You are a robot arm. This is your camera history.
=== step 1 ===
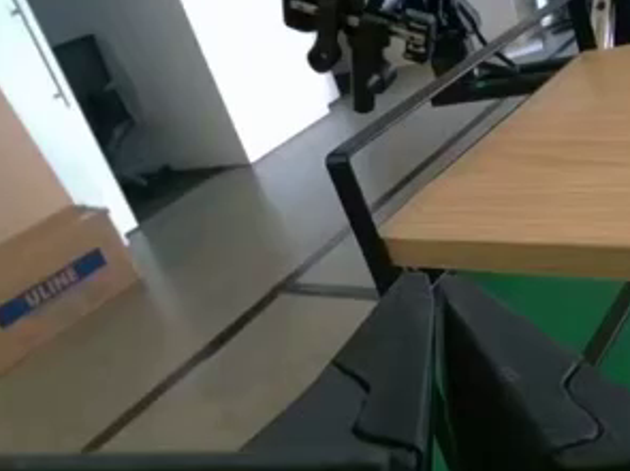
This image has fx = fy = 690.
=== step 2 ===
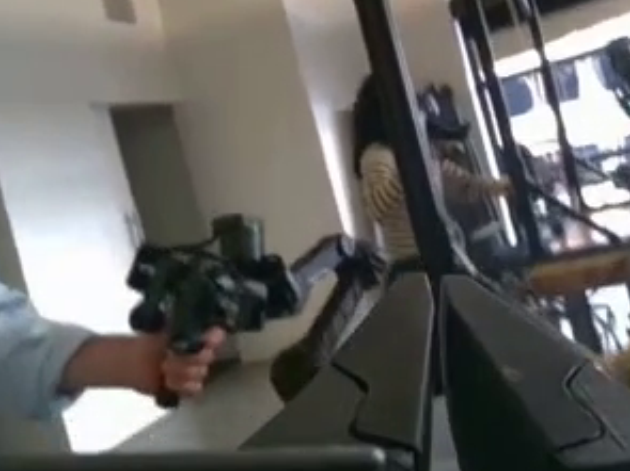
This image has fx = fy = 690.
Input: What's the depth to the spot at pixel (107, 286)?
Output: 4.72m
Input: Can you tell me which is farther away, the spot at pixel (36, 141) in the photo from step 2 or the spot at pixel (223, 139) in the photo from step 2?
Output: the spot at pixel (223, 139) in the photo from step 2
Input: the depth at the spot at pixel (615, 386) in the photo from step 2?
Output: 0.07m
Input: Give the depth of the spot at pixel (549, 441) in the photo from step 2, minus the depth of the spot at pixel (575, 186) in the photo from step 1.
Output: -0.15m
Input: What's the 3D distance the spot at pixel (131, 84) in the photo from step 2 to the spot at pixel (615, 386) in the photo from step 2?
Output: 5.38m
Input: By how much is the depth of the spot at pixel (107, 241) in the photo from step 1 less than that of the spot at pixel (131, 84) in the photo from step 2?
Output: 1.81m
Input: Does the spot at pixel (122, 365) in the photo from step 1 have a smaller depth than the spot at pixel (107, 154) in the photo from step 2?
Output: yes
